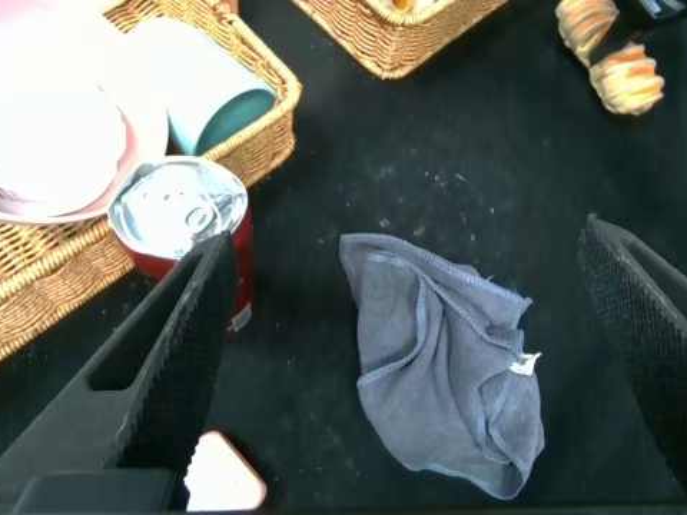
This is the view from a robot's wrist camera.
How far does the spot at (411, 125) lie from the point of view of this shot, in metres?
0.421 metres
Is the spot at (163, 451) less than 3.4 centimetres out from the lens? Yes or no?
no
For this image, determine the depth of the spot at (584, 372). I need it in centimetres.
35.7 centimetres
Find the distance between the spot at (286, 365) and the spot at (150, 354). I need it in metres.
0.254 metres
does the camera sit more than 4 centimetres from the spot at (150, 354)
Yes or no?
yes
